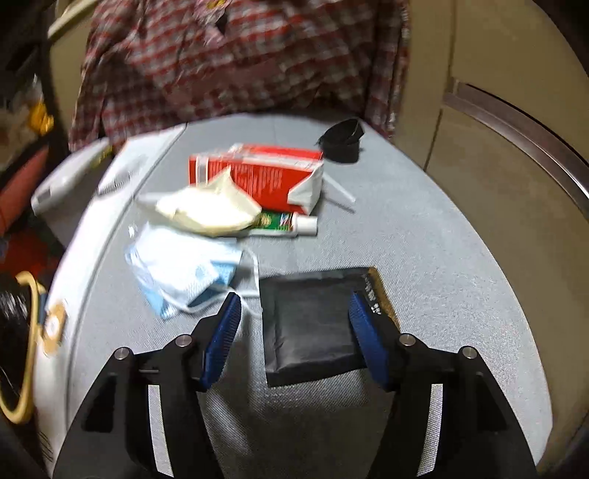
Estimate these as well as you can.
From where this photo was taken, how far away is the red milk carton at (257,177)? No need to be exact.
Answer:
Looking through the camera, the red milk carton at (257,177) is about 7 in away.
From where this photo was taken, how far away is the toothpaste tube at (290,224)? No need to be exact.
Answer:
Looking through the camera, the toothpaste tube at (290,224) is about 7 in away.
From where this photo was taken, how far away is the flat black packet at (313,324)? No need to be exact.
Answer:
Looking through the camera, the flat black packet at (313,324) is about 5 in away.
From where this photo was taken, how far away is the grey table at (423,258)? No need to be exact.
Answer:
Looking through the camera, the grey table at (423,258) is about 7 in away.
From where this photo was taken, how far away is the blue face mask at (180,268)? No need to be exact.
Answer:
Looking through the camera, the blue face mask at (180,268) is about 5 in away.
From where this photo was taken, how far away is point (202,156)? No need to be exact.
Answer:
Looking through the camera, point (202,156) is about 7 in away.
